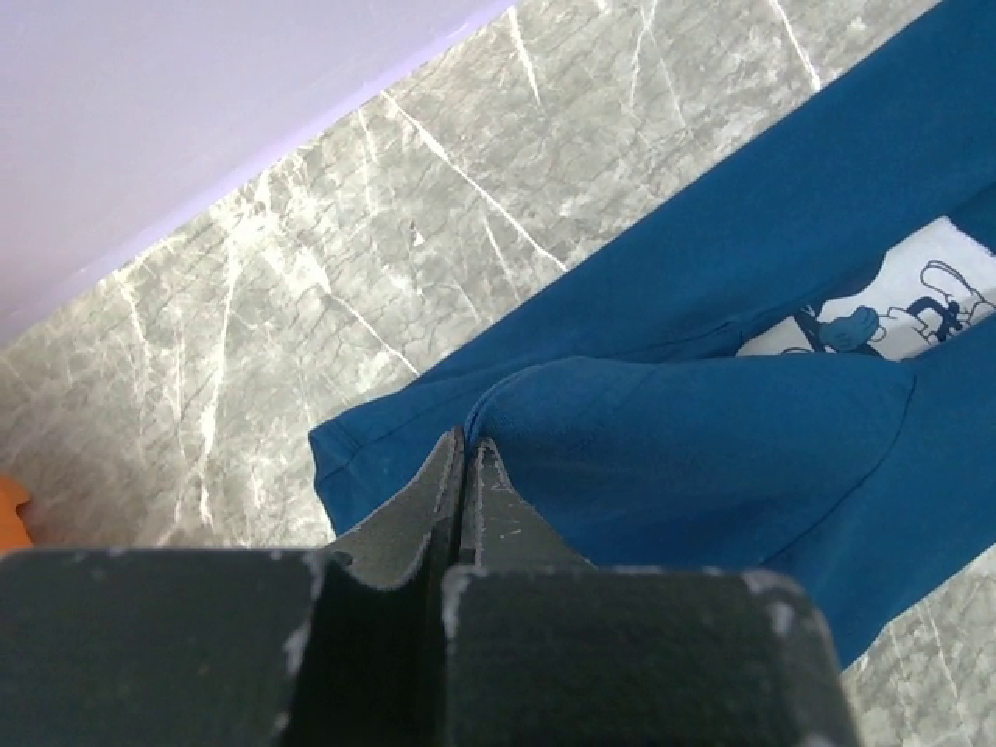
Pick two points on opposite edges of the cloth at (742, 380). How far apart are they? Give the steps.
True span ~ 22.1 cm
Endpoints: (636, 224), (899, 610)
Span in the image = sqrt((899 - 636)**2 + (610 - 224)**2) = 467 px
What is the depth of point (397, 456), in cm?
30.6
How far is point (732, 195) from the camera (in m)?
0.33
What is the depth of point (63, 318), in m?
0.36
